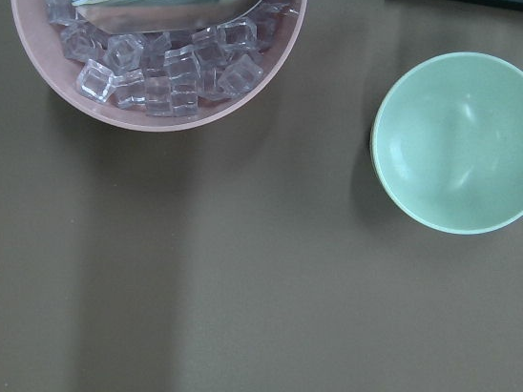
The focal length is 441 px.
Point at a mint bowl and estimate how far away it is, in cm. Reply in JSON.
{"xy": [452, 144], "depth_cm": 37.7}
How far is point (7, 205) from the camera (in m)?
0.396
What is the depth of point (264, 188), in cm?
39.0
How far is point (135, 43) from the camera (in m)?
0.331
